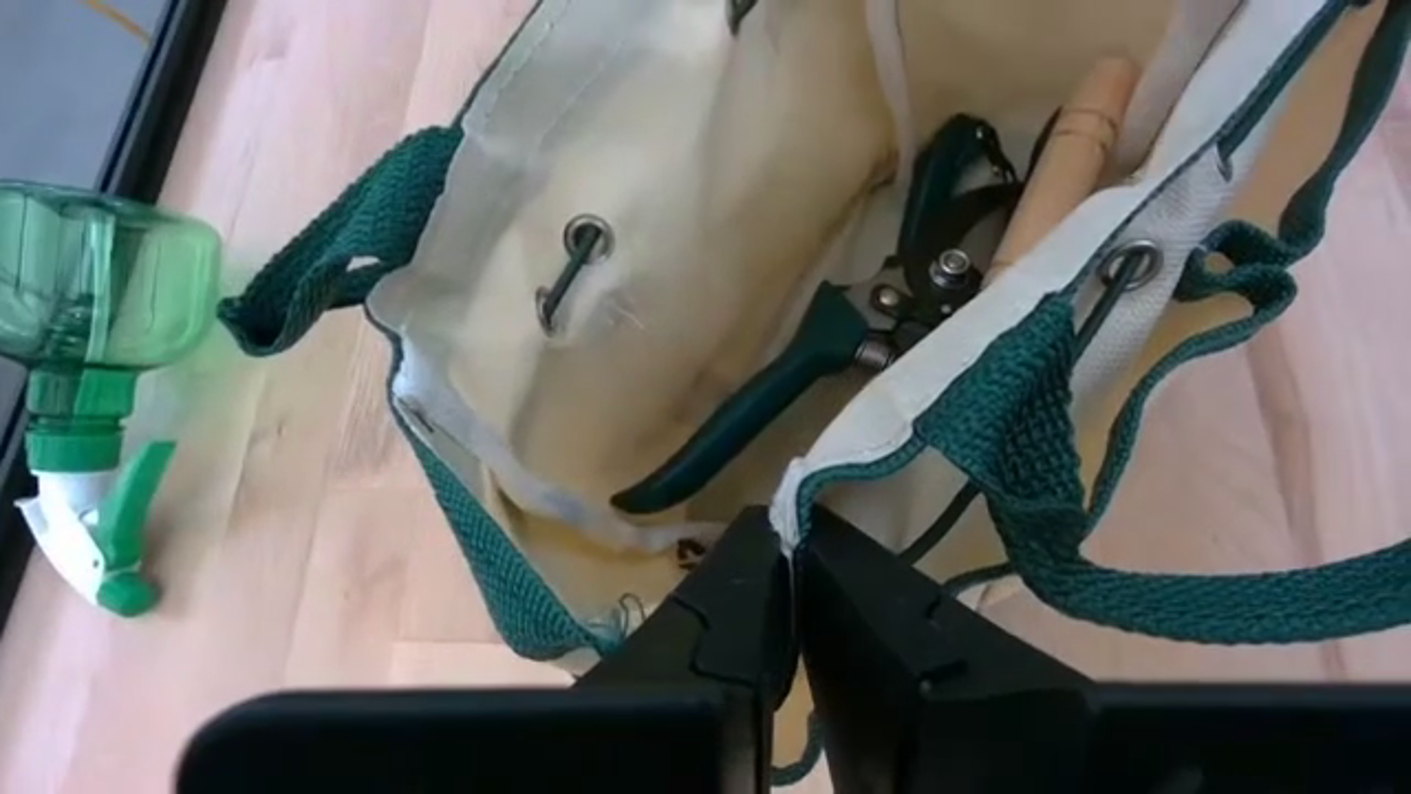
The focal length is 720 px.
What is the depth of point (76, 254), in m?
0.283
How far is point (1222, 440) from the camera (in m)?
0.202
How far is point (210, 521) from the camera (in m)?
0.300
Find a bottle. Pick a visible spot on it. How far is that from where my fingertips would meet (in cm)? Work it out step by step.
Where the fingertips would meet: at (777, 529), depth ≈ 11.0 cm
Bottle: at (91, 351), depth ≈ 29.0 cm
Forward = object depth - fingertip depth = 29.0 - 11.0 = 18.0 cm
Right of the fingertips ≈ -26.5 cm
Down from the fingertips ≈ -4.1 cm
Distance = √(forward² + right² + down²) = √(18.0² + (-26.5)² + (-4.1)²) = 32.3 cm
